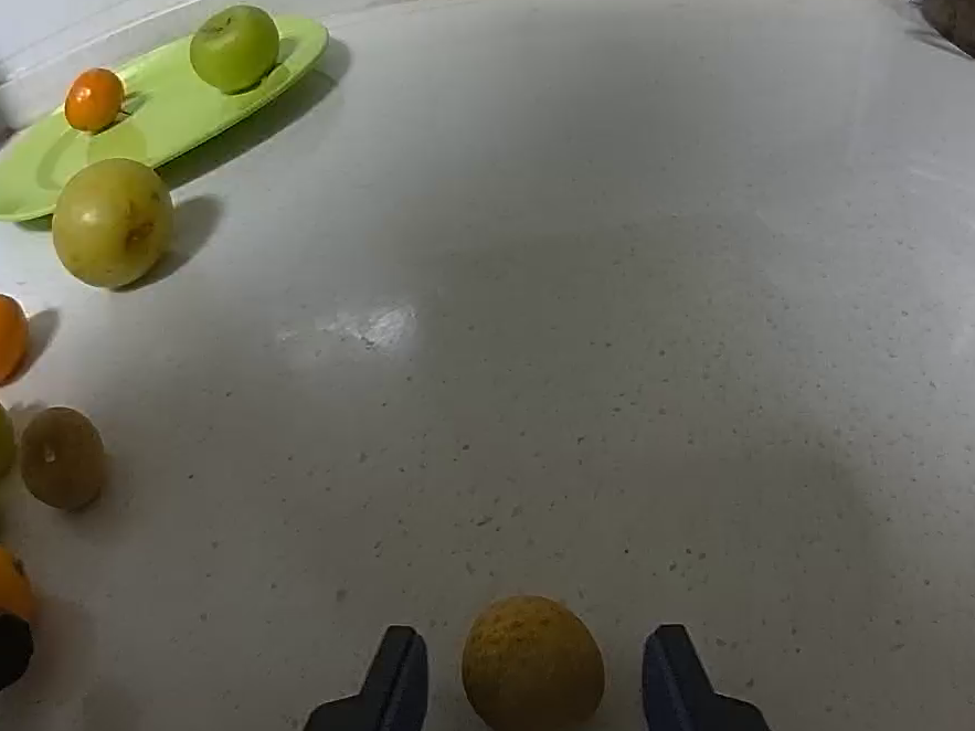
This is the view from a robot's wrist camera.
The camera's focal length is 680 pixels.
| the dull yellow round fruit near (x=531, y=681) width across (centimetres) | 2.7 |
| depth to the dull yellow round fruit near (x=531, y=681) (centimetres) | 11.1 |
